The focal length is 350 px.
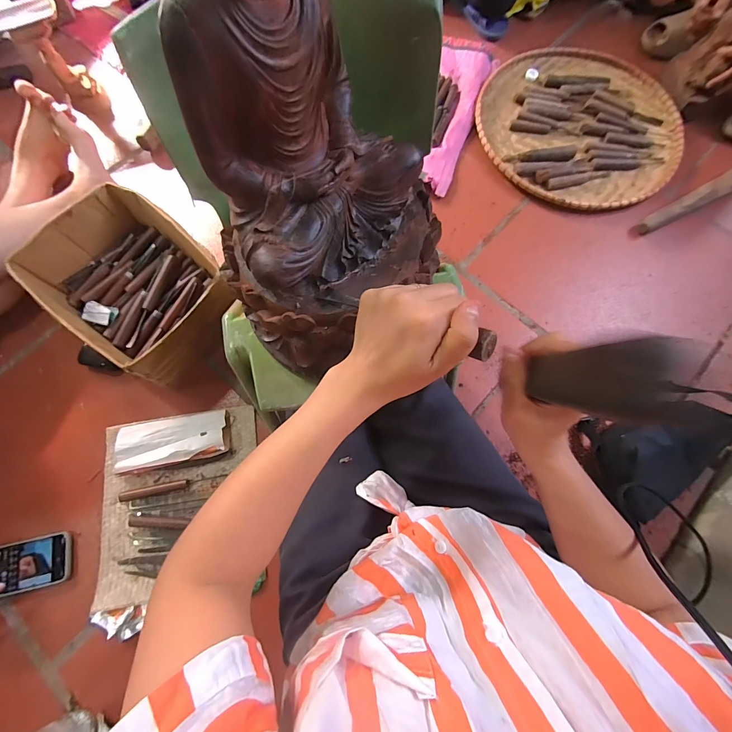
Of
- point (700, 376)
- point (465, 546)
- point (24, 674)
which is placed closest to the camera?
point (465, 546)

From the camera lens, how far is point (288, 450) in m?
0.26

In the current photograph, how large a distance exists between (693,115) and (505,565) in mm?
1128

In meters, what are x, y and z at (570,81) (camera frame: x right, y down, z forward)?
(0.505, -0.702, 0.859)

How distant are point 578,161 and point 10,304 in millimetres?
1269

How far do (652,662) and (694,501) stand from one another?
1.911ft

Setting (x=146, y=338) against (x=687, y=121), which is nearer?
(x=146, y=338)

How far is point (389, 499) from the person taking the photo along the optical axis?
39.5 cm

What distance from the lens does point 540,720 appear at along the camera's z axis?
19.3 cm

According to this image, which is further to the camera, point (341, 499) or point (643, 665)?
point (341, 499)

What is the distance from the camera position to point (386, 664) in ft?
0.70

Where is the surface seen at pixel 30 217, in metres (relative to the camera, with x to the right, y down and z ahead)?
(-0.669, -0.297, 0.692)

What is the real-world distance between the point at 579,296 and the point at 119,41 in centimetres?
80.2

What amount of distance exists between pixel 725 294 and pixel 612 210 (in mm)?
281

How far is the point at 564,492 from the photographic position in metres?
0.32

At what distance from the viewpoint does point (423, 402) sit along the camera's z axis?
45.8 centimetres

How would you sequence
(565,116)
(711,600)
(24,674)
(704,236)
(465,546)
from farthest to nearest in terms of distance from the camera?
(565,116)
(704,236)
(24,674)
(711,600)
(465,546)

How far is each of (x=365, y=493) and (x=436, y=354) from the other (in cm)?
24.4

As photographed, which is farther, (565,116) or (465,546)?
(565,116)

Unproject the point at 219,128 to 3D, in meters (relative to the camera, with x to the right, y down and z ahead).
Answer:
(-0.102, -0.166, 0.242)

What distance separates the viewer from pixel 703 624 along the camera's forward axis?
0.22 metres

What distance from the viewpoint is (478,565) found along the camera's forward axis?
30.2cm

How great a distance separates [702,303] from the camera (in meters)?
0.71
